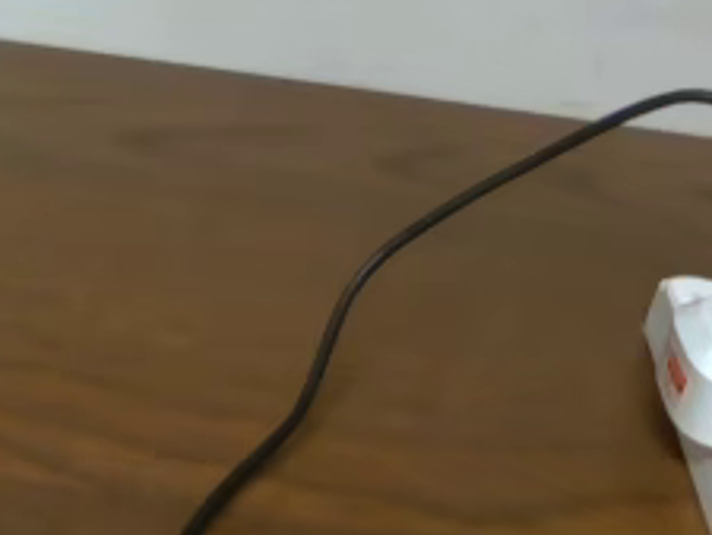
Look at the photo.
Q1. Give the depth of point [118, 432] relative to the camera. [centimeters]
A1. 34.4 cm

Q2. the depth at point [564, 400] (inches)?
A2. 15.4 in

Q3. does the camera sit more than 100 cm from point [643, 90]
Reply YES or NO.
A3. NO

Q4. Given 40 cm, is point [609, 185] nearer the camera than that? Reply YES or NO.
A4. NO

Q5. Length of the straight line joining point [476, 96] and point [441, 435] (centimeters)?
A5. 28.4 cm

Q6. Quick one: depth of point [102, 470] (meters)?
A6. 0.329 m

